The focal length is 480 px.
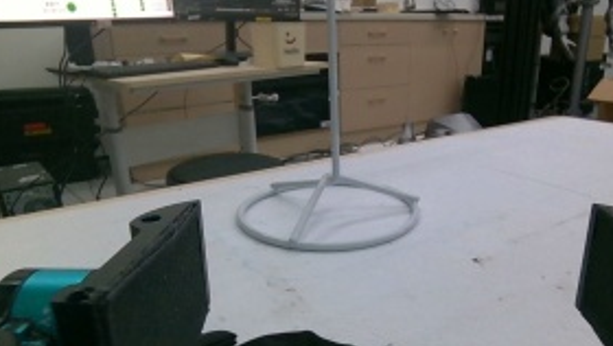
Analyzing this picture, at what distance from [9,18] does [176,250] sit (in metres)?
1.641

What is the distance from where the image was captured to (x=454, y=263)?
27.8 cm

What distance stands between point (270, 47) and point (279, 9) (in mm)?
454

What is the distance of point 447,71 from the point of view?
341.9 cm

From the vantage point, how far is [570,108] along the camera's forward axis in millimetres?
3404

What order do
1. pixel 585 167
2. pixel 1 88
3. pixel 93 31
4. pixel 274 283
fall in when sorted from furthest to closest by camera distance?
pixel 1 88 → pixel 93 31 → pixel 585 167 → pixel 274 283

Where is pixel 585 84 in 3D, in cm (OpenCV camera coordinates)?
(210.1, -66.9, 344.6)

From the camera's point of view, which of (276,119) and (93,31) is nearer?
(93,31)

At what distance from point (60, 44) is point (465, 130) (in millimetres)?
2257

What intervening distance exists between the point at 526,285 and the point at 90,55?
1.725m

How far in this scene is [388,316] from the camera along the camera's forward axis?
229 millimetres

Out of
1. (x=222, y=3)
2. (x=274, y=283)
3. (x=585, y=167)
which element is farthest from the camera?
(x=222, y=3)

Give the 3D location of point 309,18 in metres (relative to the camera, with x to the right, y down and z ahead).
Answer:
(0.027, -0.891, 2.834)

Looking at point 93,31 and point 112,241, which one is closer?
point 112,241

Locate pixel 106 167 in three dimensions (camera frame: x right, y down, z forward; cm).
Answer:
(-110.2, -2.4, 274.1)

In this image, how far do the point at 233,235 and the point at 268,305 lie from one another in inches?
3.79

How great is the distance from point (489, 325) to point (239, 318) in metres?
0.122

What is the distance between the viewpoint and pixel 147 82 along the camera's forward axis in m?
1.377

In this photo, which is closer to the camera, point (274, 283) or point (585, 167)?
point (274, 283)

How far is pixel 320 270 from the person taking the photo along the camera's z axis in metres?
0.279

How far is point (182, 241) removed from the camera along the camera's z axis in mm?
90

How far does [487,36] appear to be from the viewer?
3.499m

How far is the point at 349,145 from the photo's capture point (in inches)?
122.18
